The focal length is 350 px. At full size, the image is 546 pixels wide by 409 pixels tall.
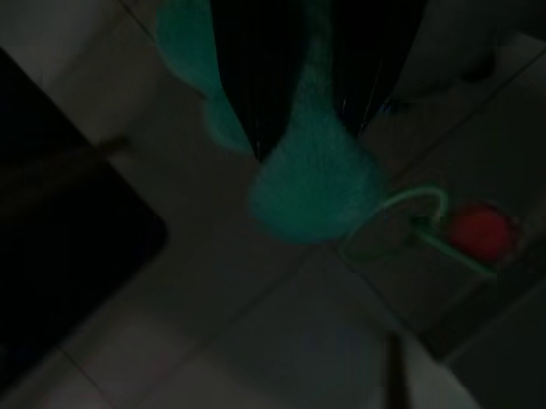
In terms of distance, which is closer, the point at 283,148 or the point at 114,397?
the point at 283,148

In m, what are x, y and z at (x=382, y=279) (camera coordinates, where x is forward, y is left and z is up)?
(0.718, -0.223, -0.154)

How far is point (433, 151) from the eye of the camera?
0.669 metres

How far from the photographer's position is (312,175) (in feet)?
0.262

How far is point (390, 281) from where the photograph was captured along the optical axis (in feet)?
2.356

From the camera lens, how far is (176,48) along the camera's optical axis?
0.091 m

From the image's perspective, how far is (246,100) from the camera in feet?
0.272

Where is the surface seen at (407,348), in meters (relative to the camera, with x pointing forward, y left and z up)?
(0.746, -0.286, -0.307)

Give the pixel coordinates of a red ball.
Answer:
(478, 232)

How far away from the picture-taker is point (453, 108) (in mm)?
655

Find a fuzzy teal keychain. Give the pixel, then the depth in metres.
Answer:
[315,189], 0.081 metres

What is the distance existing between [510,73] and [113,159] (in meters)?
0.778

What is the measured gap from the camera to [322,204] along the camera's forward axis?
83 mm

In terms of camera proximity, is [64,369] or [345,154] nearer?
[345,154]

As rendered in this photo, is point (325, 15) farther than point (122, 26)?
No

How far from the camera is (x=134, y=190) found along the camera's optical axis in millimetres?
726

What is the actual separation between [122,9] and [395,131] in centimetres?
56.9

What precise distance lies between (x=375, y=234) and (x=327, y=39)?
666mm

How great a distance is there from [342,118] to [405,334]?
0.766m
